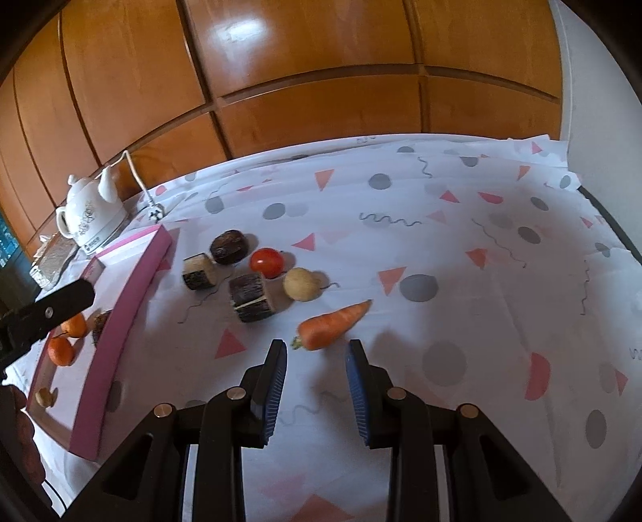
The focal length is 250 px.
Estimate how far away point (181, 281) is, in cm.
23.9
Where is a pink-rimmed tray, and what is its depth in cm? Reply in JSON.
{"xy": [121, 272], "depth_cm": 28.1}
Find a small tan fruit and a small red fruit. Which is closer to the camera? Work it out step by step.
Small tan fruit: at (301, 285), depth: about 18.4 cm
Small red fruit: at (268, 262), depth: about 21.1 cm
Compare the depths: 18.4 < 21.1
Closer: small tan fruit
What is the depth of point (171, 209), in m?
0.402
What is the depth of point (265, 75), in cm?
31.3
